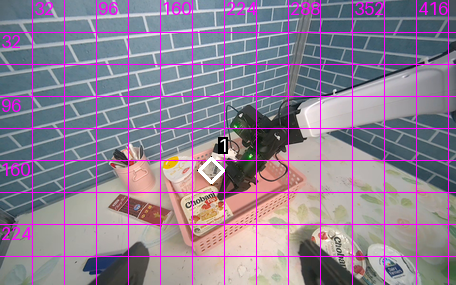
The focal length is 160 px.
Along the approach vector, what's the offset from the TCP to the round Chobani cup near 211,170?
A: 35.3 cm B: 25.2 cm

A

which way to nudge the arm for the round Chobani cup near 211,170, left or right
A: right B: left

B

